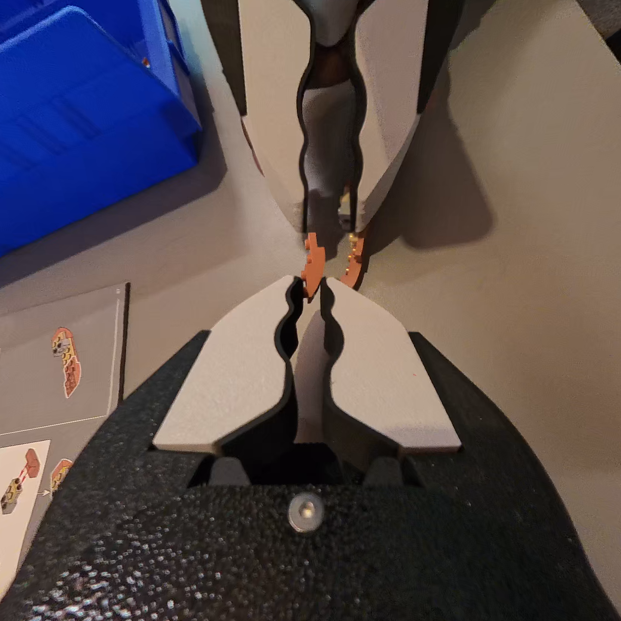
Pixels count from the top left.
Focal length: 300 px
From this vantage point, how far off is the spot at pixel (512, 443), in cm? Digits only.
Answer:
6.4
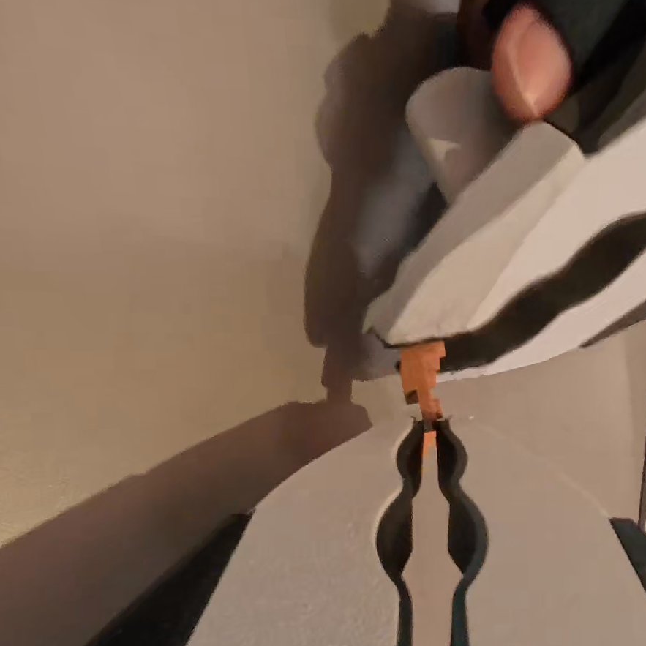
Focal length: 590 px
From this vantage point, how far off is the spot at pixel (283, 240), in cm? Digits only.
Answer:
16.8
